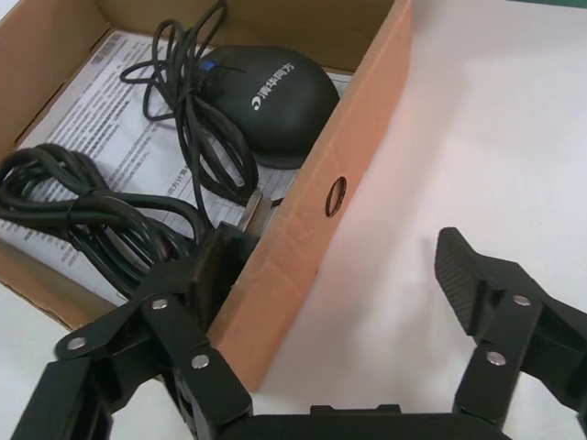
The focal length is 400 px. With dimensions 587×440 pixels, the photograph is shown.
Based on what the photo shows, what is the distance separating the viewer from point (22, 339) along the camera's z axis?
0.235m

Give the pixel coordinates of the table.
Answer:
(561, 137)

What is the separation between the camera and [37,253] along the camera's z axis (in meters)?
0.248

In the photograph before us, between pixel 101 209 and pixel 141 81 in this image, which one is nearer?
pixel 101 209

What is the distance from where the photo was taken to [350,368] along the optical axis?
0.178 m

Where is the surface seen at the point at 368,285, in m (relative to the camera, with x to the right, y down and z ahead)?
(0.036, 0.031, 0.189)

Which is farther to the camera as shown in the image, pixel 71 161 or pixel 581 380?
pixel 71 161

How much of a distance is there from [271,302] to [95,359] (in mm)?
75

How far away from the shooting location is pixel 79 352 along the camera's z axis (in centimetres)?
9.5

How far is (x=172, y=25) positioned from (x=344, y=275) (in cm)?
18.8

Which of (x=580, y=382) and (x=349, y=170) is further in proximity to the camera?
(x=349, y=170)

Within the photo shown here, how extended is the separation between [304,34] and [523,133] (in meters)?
0.130

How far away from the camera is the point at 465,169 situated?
0.646 feet

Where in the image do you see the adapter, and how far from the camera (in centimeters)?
(281, 92), 18.9 centimeters

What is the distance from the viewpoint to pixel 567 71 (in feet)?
0.657

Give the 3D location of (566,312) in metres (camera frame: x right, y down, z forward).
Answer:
(0.071, 0.024, 0.100)

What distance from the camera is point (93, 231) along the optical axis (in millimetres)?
204

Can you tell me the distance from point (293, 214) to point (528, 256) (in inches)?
4.42

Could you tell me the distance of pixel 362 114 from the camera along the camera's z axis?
16.6 cm

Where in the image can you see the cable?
(83,206)
